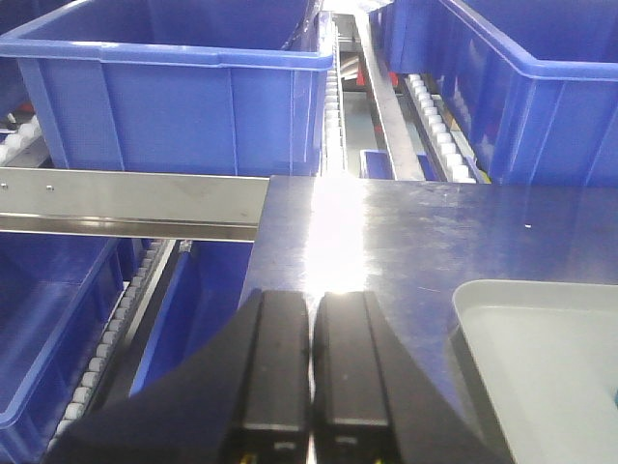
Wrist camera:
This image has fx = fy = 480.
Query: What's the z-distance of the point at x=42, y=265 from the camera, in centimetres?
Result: 116.7 centimetres
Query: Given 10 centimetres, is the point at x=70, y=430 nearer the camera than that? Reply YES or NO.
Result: YES
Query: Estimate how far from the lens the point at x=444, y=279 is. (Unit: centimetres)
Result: 37.8 centimetres
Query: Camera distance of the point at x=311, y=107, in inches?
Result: 20.2 inches
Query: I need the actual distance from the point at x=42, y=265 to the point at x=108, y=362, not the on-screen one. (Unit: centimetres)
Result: 33.0 centimetres
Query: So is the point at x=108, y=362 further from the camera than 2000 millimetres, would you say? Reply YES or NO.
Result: NO
